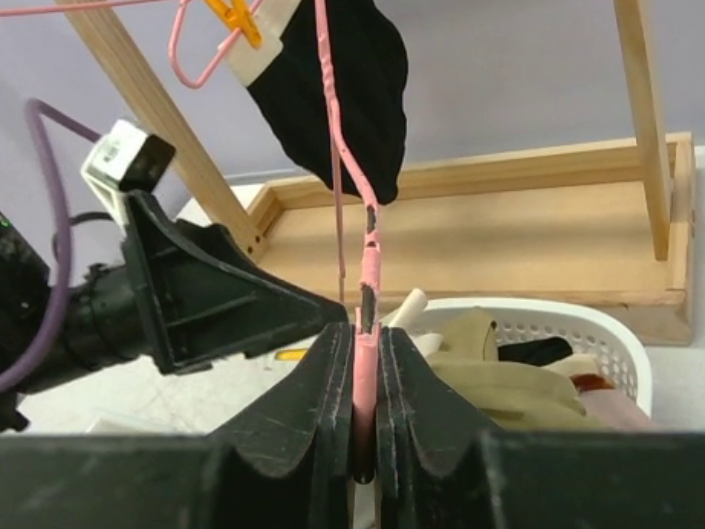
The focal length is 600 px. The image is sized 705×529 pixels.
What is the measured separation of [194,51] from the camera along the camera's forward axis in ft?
3.04

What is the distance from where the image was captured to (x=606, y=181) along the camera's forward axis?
66.2 centimetres

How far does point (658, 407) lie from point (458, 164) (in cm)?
37.3

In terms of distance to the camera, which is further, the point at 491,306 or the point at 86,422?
the point at 86,422

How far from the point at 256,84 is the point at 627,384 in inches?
13.97

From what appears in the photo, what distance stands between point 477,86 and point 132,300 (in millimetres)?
566

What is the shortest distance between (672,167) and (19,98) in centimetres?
85.2

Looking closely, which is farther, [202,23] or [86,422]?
[202,23]

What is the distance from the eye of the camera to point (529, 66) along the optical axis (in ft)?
2.37

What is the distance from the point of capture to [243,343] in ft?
1.06

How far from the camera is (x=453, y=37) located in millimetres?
736

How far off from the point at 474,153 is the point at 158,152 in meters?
0.56

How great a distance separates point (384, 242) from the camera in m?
0.76

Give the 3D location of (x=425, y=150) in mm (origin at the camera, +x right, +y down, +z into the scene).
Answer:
(109, -168, 885)

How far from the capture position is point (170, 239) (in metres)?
0.32

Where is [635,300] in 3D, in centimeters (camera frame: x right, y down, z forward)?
(22.9, 2.9, 48.1)

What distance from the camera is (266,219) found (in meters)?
0.88

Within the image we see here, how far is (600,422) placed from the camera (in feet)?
1.12

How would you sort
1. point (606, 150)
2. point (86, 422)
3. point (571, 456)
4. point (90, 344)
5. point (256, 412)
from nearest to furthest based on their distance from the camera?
point (571, 456) → point (256, 412) → point (90, 344) → point (606, 150) → point (86, 422)

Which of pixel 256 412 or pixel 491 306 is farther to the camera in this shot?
pixel 491 306

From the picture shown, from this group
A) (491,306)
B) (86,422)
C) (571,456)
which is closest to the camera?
(571,456)

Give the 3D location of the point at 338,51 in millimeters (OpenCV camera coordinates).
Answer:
(-13, -208, 582)

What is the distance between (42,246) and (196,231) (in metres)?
0.58
